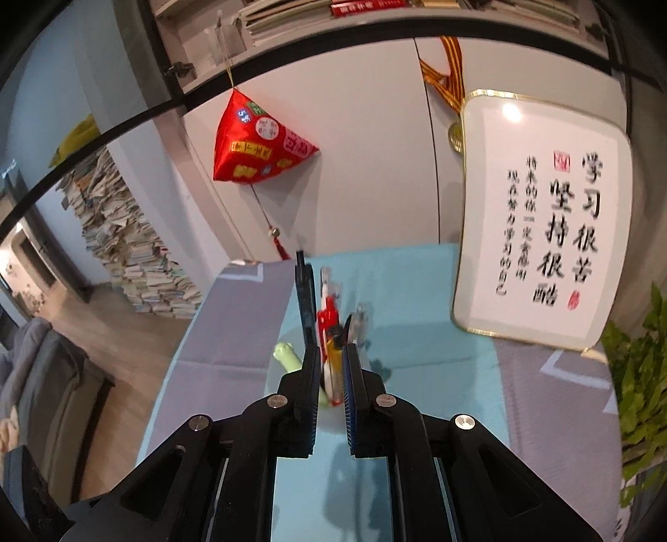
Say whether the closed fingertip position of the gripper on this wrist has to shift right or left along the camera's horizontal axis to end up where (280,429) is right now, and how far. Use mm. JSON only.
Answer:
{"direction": "left", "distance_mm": 18}

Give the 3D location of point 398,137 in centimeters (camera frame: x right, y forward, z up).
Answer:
(12.6, 41.8, 27.8)

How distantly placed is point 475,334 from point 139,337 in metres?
1.665

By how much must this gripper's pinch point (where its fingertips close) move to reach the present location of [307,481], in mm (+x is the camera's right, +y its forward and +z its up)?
(-23, 56, -146)

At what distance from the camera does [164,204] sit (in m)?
0.549

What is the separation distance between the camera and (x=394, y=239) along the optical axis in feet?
1.971

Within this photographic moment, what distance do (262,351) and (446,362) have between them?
21.5 cm

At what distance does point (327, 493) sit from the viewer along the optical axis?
17.3 cm

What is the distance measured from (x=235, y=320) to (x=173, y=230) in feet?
1.487

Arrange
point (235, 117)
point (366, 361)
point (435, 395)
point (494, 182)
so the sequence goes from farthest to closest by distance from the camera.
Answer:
point (235, 117), point (366, 361), point (435, 395), point (494, 182)

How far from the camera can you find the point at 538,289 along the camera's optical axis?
7.45 inches

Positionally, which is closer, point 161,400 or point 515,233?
point 515,233

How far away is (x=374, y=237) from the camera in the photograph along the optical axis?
1.987 feet

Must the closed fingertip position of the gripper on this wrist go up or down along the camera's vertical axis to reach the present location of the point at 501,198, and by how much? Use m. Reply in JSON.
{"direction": "up", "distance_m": 0.114}

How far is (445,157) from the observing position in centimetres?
42.4

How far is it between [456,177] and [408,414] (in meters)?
0.515

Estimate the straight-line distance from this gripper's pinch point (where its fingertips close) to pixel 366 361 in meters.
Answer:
0.133

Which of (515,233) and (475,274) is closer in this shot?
(515,233)

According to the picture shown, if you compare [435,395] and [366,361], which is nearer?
[435,395]

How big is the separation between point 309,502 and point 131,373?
1.424 metres

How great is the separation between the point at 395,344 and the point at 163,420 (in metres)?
0.319

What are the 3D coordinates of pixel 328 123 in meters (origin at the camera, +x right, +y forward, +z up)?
(-0.006, 0.420, 0.307)

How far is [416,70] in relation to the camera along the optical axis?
311 mm

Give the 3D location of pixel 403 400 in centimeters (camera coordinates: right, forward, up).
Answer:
(2.4, 7.8, -3.9)

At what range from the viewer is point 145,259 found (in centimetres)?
92.3

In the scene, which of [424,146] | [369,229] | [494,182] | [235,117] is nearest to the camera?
[494,182]

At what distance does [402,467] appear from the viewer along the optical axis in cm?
5.0
